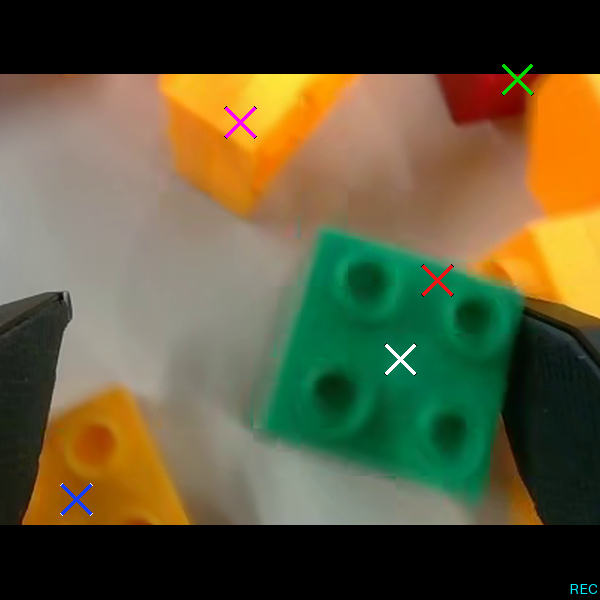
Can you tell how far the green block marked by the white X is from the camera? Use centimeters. roughly 8.8 cm
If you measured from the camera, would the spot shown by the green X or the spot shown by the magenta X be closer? the spot shown by the magenta X
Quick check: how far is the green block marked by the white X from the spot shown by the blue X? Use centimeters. roughly 5.7 cm
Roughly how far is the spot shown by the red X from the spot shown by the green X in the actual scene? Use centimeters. roughly 5.8 cm
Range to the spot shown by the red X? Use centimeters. roughly 9.0 cm
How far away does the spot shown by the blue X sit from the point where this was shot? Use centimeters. roughly 9.5 cm
